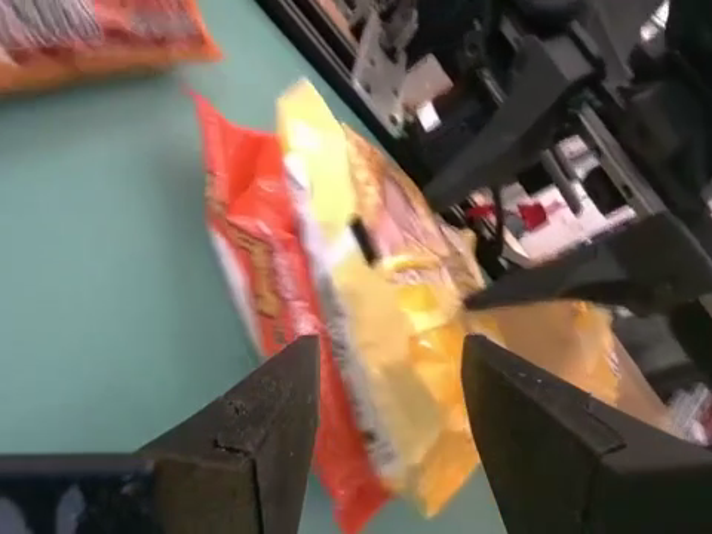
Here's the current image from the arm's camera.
Please tell me the depth of point 401,325 as seen from the camera.
Point 401,325 sits 5.3 inches from the camera.
Does point 469,364 or point 264,497 sit farther from the camera?
Between point 264,497 and point 469,364, the one that lies farther from the camera is point 469,364.
Kindly provide the distance between point 469,364 and point 95,327.
From point 469,364 to point 95,327 it is 3.9 inches.
nearer the camera? point 536,126 or point 301,30
Between point 536,126 and point 301,30, the one closer to the camera is point 536,126.
How far away from the viewer does point 95,327 sit?
The image puts point 95,327 at a depth of 5.1 inches.
Range to point 525,91?
The camera is separated from point 525,91 by 7.3 inches.
How far is point 525,91 from point 264,497?
Measured point to point, point 525,91 and point 264,497 are 6.9 inches apart.
